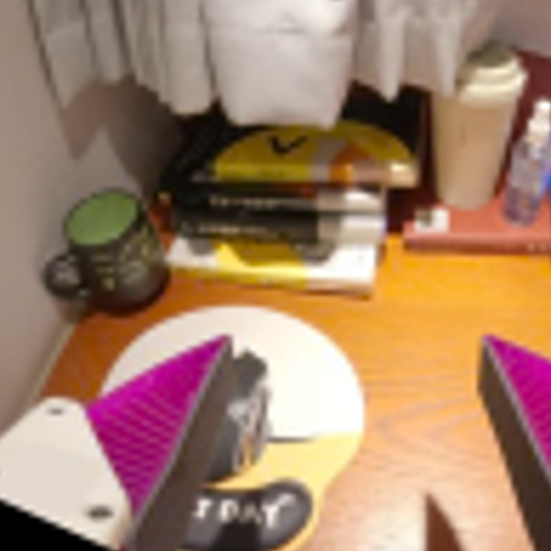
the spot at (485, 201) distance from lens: 0.49m
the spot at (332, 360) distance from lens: 0.43m
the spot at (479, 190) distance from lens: 0.47m
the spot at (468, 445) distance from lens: 0.35m
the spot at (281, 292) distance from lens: 0.49m
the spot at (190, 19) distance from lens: 0.31m
